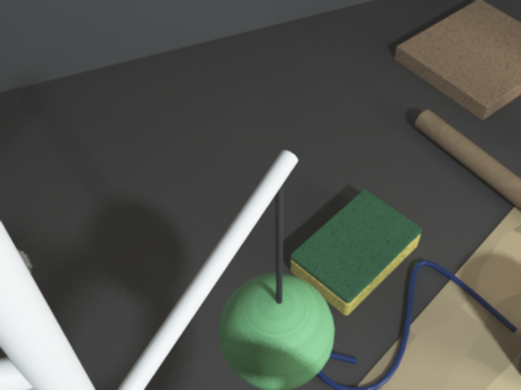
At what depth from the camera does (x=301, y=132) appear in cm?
76.5

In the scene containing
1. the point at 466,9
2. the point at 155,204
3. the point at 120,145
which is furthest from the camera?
the point at 466,9

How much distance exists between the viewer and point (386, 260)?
61.7 cm

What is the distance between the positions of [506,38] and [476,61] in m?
0.063

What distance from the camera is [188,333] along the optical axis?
0.607 meters

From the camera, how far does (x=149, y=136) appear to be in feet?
2.510

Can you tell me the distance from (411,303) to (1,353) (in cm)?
38.0

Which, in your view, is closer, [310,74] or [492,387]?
[492,387]

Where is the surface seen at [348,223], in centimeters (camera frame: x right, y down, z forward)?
(8.6, 2.8, 64.5)

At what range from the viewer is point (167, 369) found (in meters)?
0.585

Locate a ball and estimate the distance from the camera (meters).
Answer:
[276,332], 0.348 meters

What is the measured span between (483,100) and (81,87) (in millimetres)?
487

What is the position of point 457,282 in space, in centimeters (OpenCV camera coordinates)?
(18.9, 8.4, 62.6)

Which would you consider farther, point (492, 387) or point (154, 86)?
point (154, 86)

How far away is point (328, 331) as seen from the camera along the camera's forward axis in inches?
14.31

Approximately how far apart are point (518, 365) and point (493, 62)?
0.389 metres

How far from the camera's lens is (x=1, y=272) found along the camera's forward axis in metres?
0.138

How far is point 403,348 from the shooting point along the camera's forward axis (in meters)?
0.585
